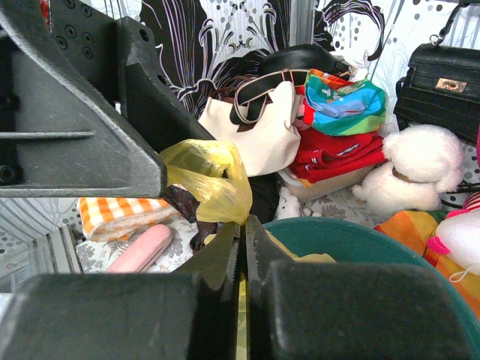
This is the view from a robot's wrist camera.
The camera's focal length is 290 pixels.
<question>What's the depth of the trash bag seen at (207, 166) in this frame? Answer in centimeters.</question>
<answer>13.6 centimeters</answer>
<question>how much to nudge the hand left or right for the trash bag seen at (207, 166)
Answer in centimeters.</question>
<answer>left: 1.6 centimeters</answer>
<question>Can you confirm the teal bin seen at (349, 241) lies to the right of the end effector?</question>
<answer>yep</answer>
